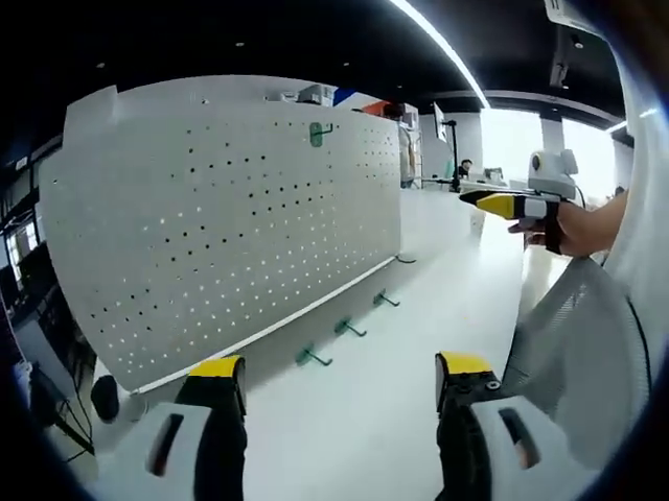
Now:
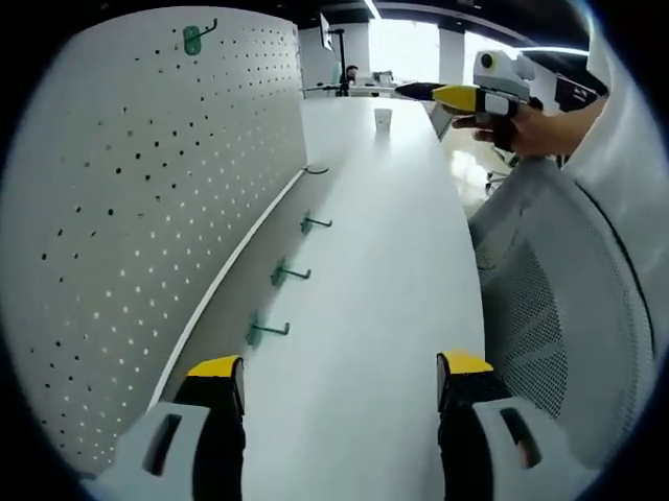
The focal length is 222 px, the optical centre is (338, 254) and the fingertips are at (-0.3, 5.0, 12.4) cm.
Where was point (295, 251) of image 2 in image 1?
[362, 315]
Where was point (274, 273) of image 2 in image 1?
[338, 324]
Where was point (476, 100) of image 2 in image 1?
[514, 207]
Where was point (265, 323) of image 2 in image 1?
[315, 353]
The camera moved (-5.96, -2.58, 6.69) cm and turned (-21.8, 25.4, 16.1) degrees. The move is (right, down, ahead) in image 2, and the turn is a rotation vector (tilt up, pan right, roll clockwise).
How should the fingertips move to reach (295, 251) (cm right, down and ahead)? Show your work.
Same point in image 1: (362, 315)
Lens distortion: too large to triangulate
Depth ≈ 31.5 cm
Right of the camera = (x - centre x) × depth / focal length = (295 - 338) × 31.5 / 222 = -6.1 cm
Down from the camera = (y - centre y) × depth / focal length = (251 - 254) × 31.5 / 222 = -0.4 cm
From the fingertips = (right, down, depth) - fingertips = (-6.1, -0.4, 31.5) - (-0.3, 5.0, 12.4) = (-5.8, -5.4, 19.1) cm
If I closed now, would that point be between the fingertips? no
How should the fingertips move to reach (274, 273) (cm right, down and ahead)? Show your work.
Same point in image 1: (338, 324)
Lens distortion: too large to triangulate
Depth ≈ 27.3 cm
Right of the camera ≈ -8.1 cm
Down from the camera ≈ 2.5 cm
From the fingertips = (right, down, depth) - fingertips = (-8.1, 2.5, 27.3) - (-0.3, 5.0, 12.4) = (-7.8, -2.5, 14.9) cm
If I closed now, would that point be between the fingertips? no
